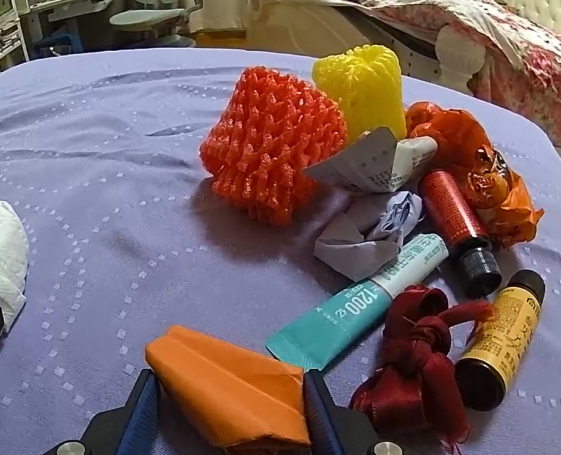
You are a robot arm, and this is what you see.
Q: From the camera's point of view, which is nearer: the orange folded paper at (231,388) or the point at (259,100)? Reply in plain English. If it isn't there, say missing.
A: Between the orange folded paper at (231,388) and the point at (259,100), the lens is nearest to the orange folded paper at (231,388).
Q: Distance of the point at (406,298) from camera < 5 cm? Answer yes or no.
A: No.
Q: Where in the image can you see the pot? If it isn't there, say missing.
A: missing
